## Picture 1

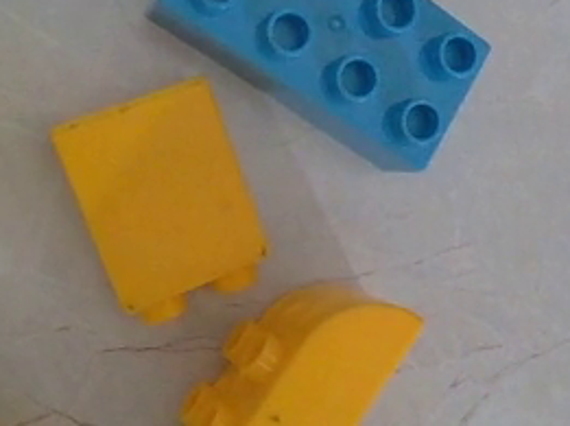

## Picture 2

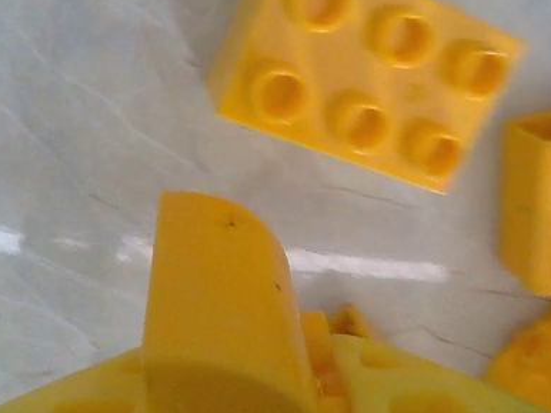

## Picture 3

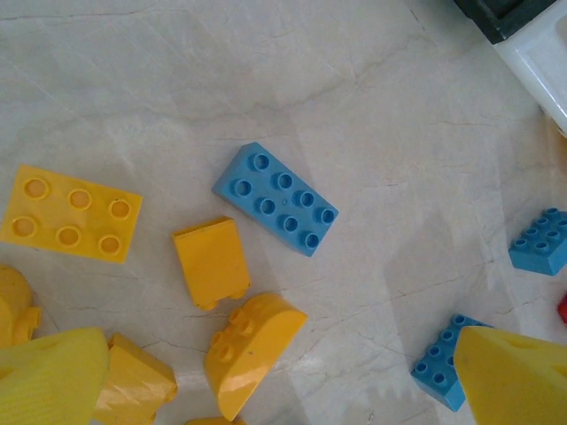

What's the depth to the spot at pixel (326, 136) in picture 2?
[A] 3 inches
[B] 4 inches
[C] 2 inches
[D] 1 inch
[B]
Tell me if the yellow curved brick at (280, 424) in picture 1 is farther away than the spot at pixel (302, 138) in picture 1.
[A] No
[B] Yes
[A]
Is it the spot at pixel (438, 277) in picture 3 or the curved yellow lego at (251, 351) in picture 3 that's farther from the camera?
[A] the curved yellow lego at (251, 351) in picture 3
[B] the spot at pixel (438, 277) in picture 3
[B]
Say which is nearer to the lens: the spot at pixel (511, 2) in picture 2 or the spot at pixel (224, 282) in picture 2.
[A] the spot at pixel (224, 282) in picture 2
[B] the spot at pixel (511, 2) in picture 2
[A]
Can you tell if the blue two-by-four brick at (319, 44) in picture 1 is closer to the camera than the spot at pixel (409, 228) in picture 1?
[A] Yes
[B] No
[A]
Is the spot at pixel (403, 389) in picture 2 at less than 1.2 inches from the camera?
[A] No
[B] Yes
[A]
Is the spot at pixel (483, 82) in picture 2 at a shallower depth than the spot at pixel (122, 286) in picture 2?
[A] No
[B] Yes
[B]
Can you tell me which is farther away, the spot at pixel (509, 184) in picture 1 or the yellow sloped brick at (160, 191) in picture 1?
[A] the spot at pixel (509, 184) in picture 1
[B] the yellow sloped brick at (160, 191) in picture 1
[A]
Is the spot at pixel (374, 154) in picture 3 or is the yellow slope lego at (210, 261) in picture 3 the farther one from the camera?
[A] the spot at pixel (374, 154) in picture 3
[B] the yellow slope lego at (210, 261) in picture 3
[A]
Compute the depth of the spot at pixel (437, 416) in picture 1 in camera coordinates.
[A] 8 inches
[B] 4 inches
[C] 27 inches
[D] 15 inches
[A]
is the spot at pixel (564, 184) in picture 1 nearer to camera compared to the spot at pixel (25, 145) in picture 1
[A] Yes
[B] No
[B]
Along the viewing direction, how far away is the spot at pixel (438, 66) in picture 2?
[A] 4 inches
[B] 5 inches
[A]
